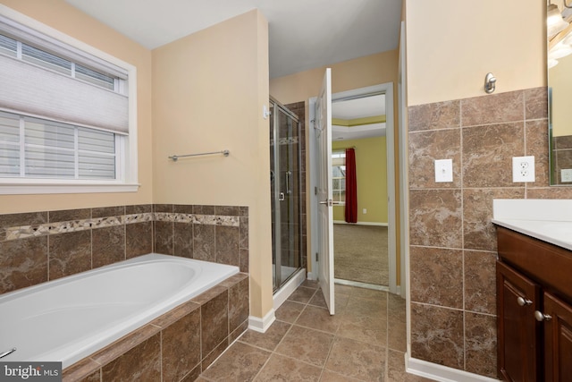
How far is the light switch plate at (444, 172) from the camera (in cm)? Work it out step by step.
Endpoints: (443, 159), (443, 182)
True size: about 12.9 cm
Apparent size = 182 - 159 = 23 px
Focal length: about 220 px
Distance = focal length * true size / apparent size = 220 * 12.9 / 23 = 123.4 cm
